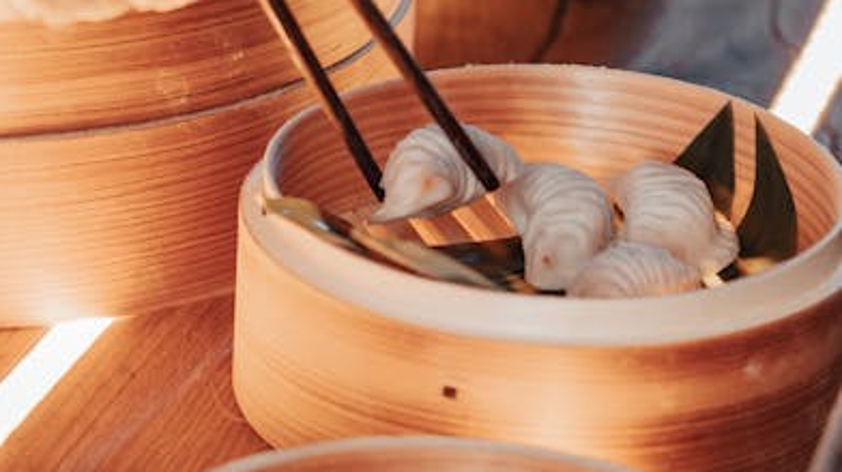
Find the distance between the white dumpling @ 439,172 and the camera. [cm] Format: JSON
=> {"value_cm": 94.3}
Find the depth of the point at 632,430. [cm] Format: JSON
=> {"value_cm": 90.4}
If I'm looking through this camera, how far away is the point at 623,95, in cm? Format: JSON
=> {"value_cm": 102.4}
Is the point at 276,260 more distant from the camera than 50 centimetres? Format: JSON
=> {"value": true}
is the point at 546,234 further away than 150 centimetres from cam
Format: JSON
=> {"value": false}
